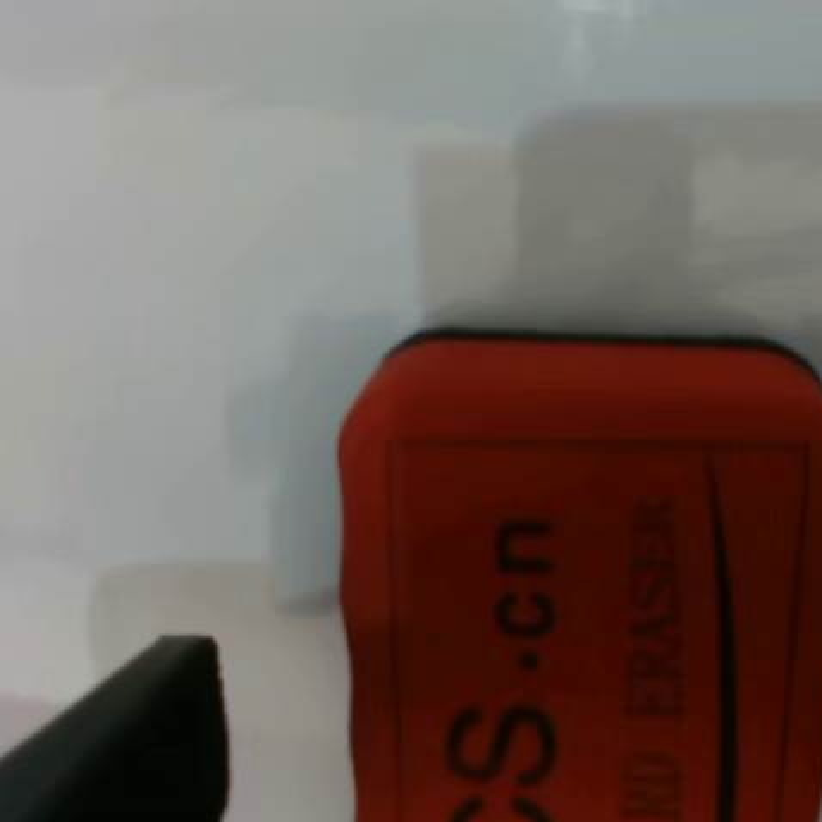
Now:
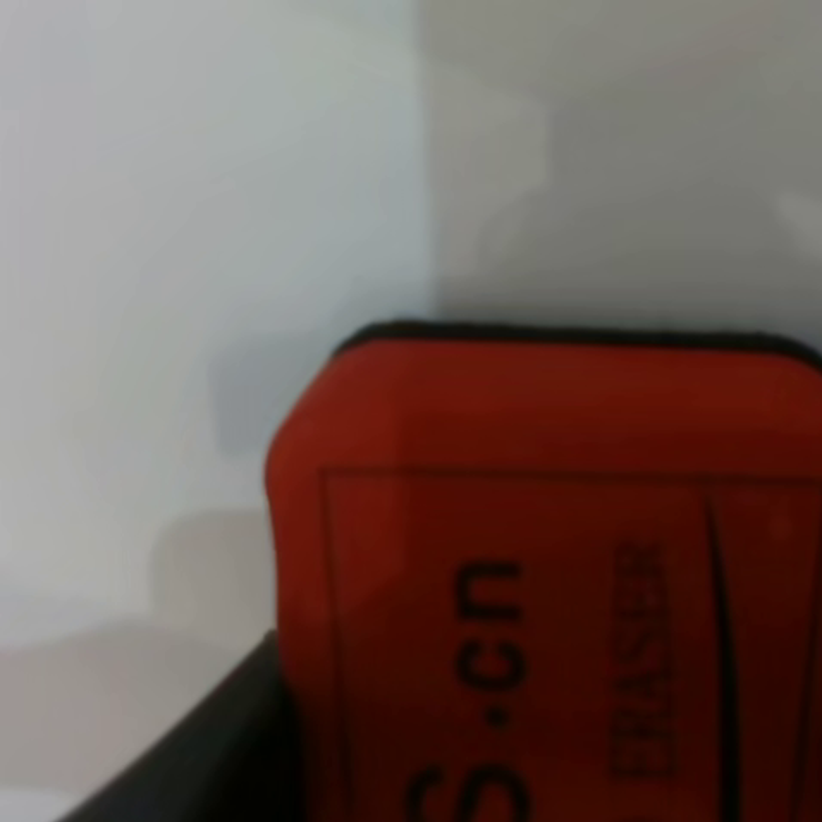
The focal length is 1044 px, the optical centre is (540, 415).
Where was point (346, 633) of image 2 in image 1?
moved
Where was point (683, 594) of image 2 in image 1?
moved
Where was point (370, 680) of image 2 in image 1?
moved
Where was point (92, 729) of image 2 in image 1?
out of view
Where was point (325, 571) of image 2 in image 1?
moved
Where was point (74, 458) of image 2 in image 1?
out of view
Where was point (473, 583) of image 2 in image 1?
moved
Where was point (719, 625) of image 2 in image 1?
moved
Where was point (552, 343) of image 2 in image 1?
moved
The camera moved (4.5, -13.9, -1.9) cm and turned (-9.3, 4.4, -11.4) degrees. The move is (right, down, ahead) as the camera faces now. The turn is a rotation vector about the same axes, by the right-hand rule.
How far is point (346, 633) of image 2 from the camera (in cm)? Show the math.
In image 1: it moved, so can't triangulate
Depth: about 9.7 cm
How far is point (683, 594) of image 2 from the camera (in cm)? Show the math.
In image 1: it moved, so can't triangulate
Depth: about 9.4 cm
